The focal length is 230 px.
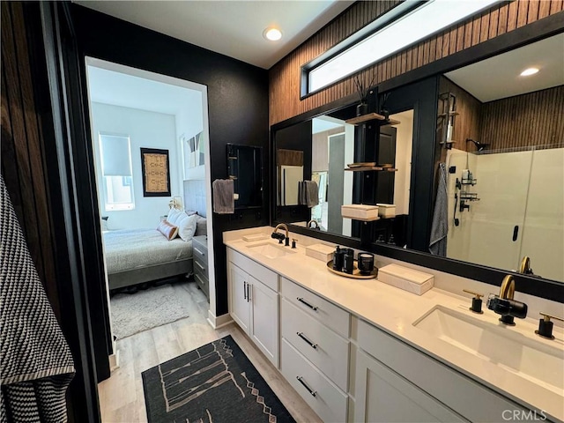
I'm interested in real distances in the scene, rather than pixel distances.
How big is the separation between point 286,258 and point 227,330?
112 centimetres

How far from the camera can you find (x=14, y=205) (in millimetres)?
657

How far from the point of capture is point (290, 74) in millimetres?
2186

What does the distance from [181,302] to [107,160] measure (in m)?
3.53

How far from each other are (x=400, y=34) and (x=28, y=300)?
2075 mm

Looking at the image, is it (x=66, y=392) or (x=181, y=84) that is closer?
(x=66, y=392)

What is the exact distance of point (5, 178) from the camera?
637mm

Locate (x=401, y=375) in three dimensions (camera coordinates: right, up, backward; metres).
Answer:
(0.48, -0.66, -0.92)

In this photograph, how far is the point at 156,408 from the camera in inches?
60.3

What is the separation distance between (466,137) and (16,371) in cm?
191

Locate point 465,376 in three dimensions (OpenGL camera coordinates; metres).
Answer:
(0.60, -0.54, -0.75)

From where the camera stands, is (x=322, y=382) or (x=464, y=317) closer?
(x=464, y=317)

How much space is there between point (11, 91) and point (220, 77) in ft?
5.97

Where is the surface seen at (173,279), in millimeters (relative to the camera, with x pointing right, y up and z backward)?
(-1666, -1045, -3521)

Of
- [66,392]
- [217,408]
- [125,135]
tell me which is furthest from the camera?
[125,135]

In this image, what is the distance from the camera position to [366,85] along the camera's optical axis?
1.59 m

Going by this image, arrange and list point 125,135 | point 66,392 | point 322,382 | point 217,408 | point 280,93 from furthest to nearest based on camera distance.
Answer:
point 125,135
point 280,93
point 217,408
point 322,382
point 66,392

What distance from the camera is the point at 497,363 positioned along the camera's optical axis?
38.4 inches

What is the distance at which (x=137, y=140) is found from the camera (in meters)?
4.79

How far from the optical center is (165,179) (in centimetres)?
518

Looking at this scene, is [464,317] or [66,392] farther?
[464,317]

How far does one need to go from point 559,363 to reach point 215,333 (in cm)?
232

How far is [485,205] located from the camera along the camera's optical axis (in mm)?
1216
